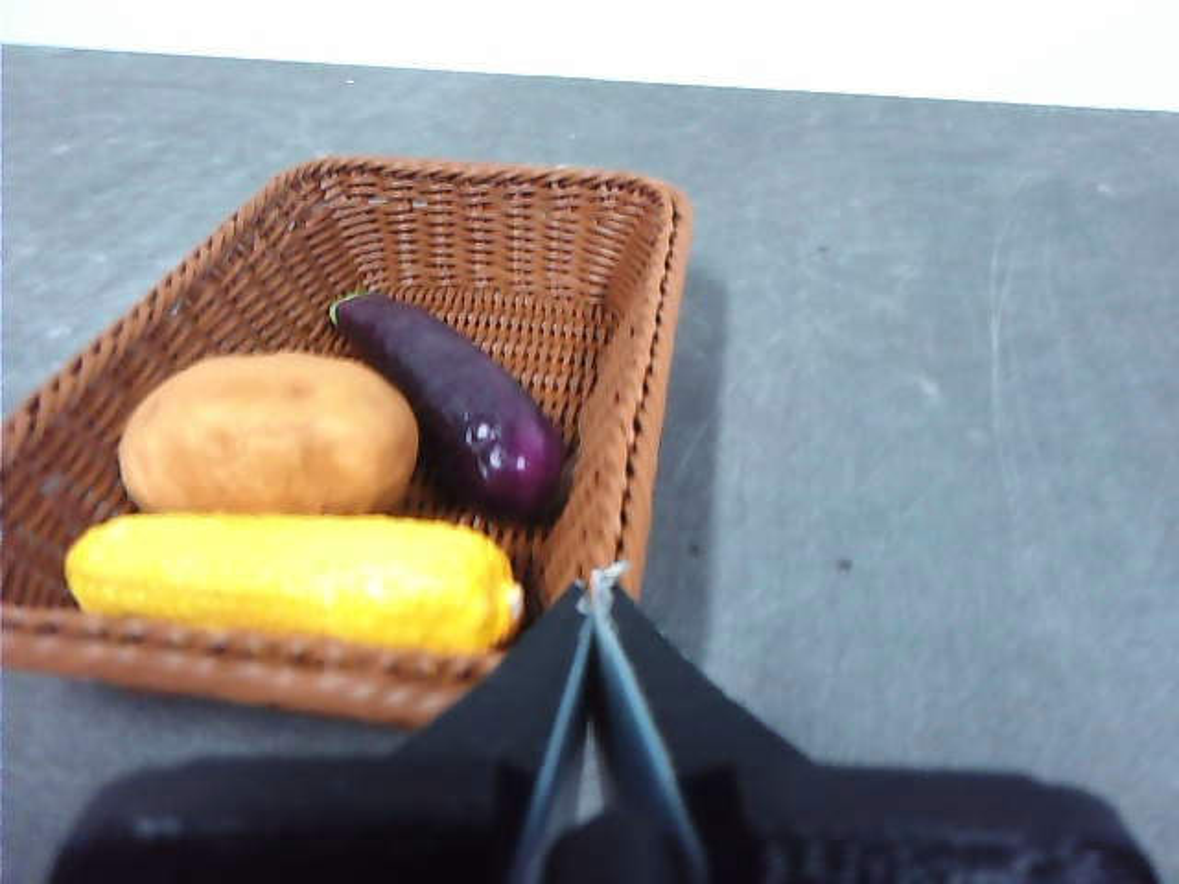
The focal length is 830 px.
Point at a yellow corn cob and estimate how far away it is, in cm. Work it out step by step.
Pixel: (387, 581)
Edges: (70, 549), (521, 594)
Apparent size = sqrt((521 - 70)^2 + (594 - 549)^2) = 453 px
Real size ≈ 12.7 cm
Depth = focal length * real size / apparent size = 830 * 12.7 / 453 = 23.3 cm
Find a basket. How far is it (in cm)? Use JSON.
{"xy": [555, 266], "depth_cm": 40.0}
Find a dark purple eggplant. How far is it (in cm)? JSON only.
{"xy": [492, 446], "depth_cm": 26.6}
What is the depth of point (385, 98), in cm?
64.8
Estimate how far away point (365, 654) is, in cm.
18.3
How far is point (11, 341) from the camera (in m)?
0.384
